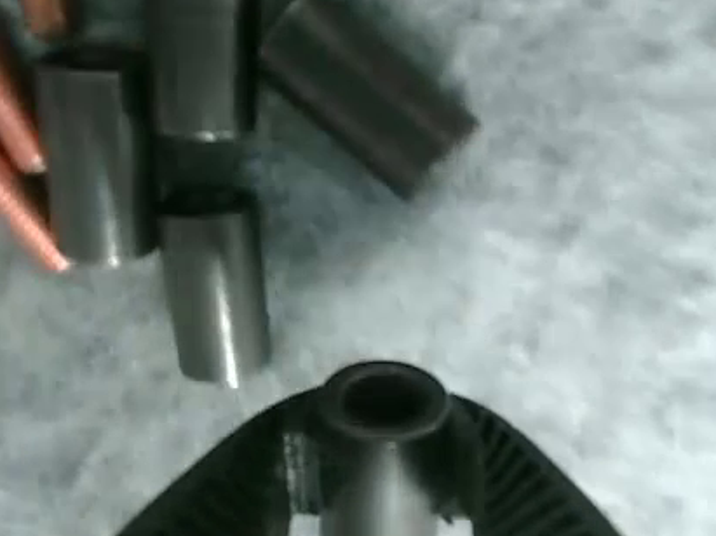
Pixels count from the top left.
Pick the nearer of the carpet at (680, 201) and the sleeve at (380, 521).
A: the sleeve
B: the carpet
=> A
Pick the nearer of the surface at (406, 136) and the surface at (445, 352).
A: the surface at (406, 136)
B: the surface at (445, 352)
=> A
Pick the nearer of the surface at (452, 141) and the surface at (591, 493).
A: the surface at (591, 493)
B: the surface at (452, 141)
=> B
